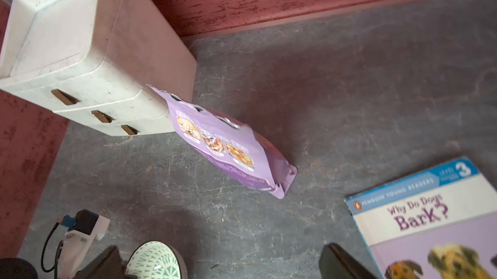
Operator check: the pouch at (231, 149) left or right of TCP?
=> right
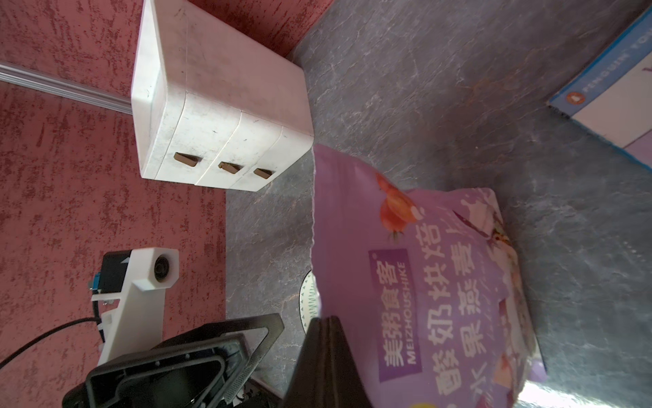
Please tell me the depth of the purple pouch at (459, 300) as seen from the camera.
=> 13.0 cm
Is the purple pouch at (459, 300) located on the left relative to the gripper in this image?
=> no
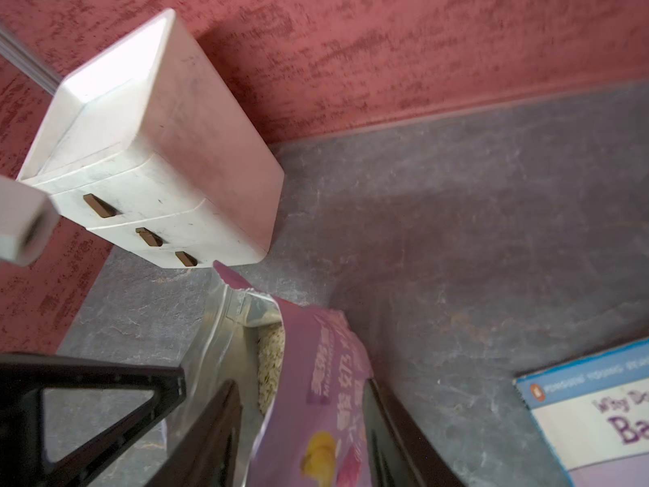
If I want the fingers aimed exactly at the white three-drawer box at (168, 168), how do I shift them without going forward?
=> left by 14.5 cm; up by 1.8 cm
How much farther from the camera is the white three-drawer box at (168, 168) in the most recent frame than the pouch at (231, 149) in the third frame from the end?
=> 4.1 cm
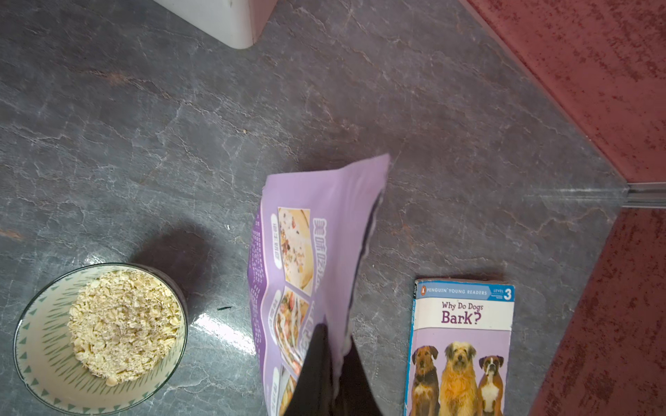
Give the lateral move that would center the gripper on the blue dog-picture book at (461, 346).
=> right by 18.8 cm
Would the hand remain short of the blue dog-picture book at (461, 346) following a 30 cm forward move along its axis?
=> no
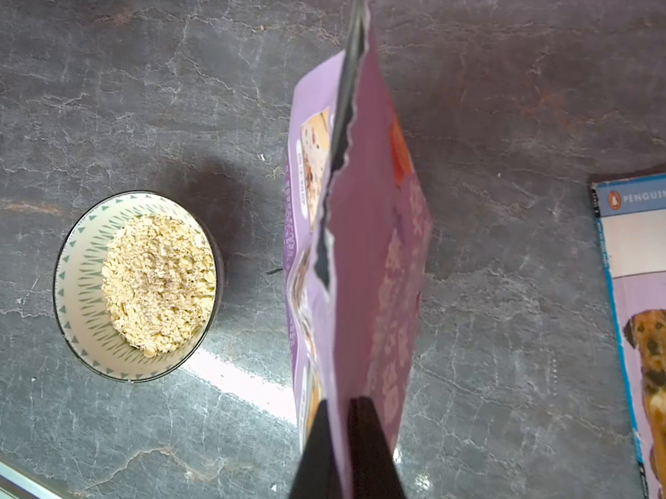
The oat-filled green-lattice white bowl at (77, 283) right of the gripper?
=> no
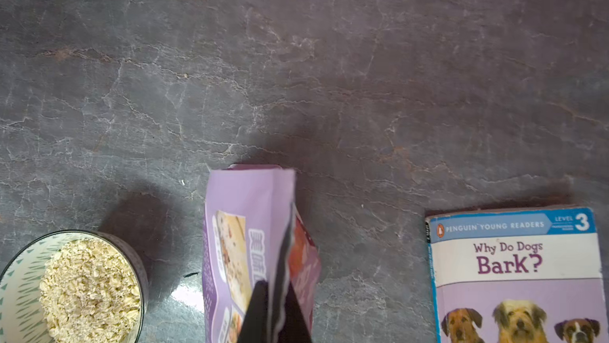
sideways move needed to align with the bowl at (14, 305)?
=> left by 20.8 cm
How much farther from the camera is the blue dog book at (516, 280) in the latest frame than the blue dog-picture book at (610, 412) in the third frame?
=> 4.4 cm
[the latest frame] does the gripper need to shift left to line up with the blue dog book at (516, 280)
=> no
